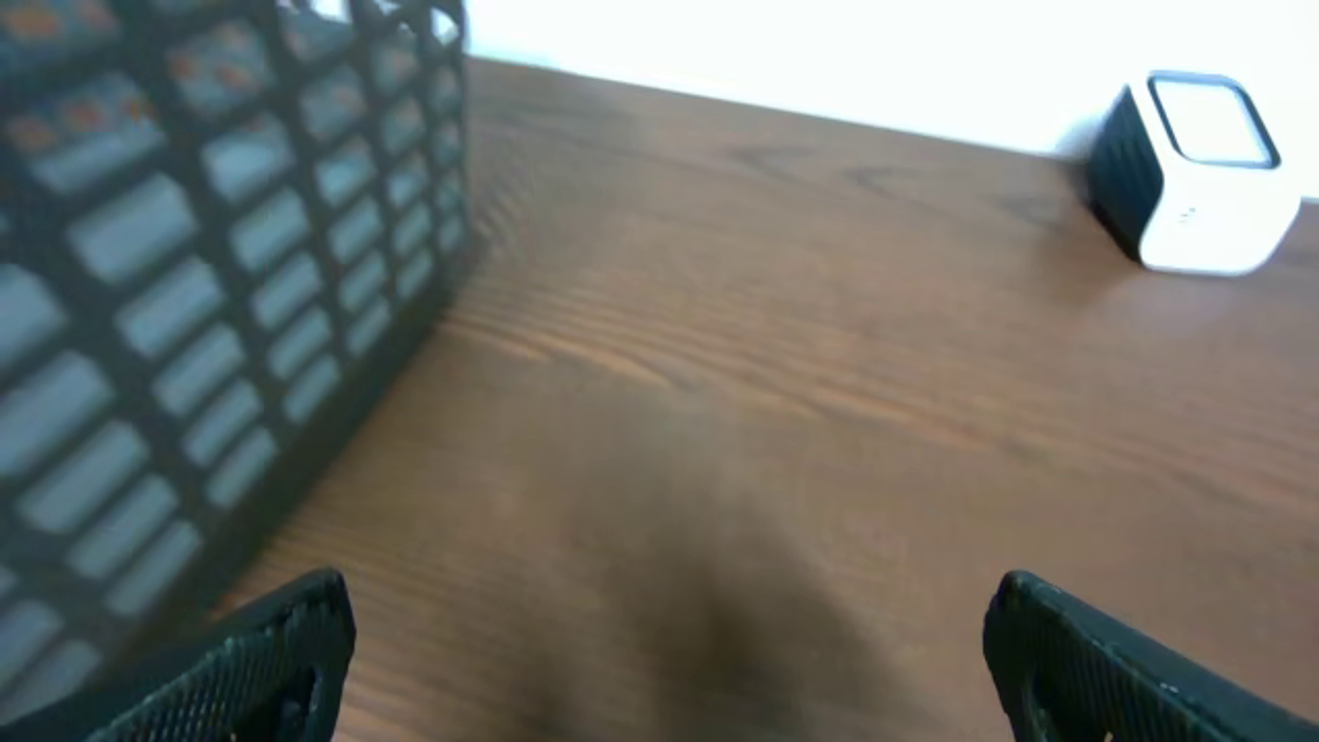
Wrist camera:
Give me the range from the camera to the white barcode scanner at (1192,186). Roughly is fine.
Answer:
40 cm.
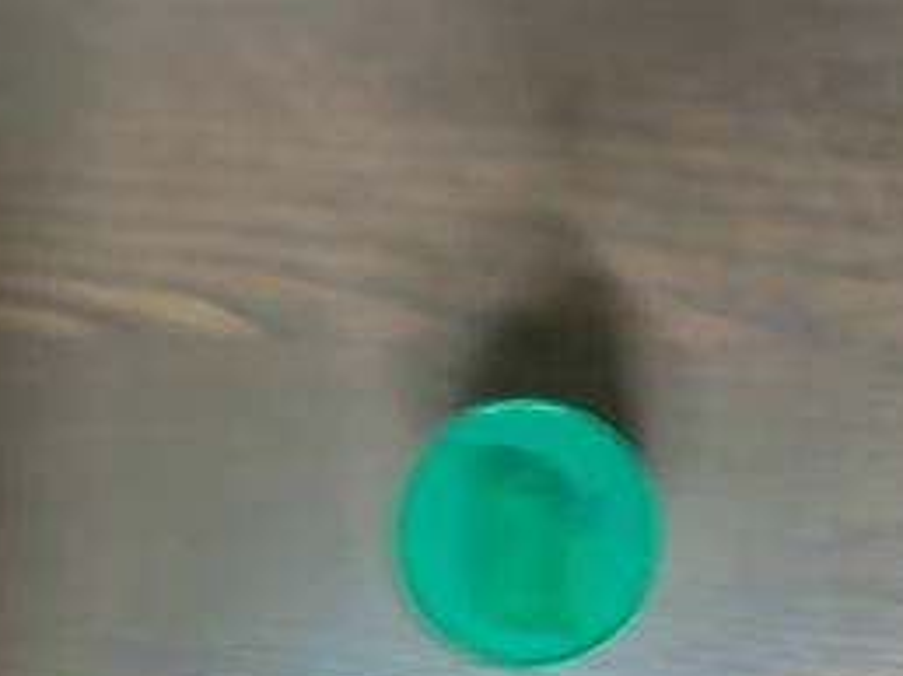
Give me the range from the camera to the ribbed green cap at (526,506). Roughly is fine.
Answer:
28 cm.
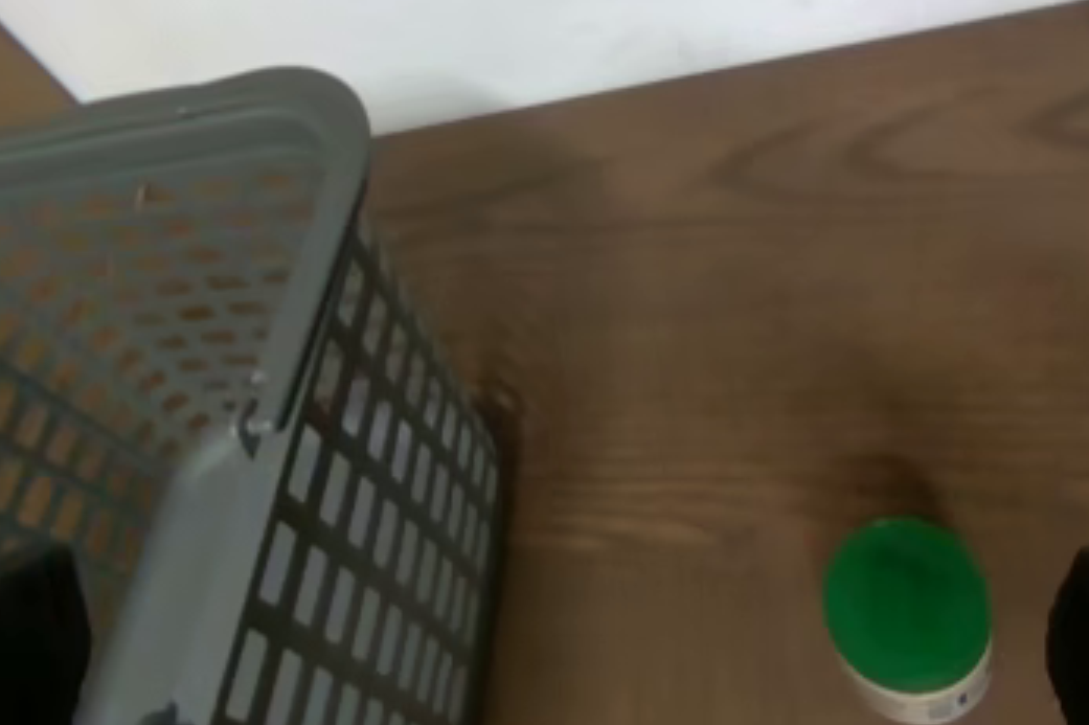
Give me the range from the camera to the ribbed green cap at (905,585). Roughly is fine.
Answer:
41 cm.
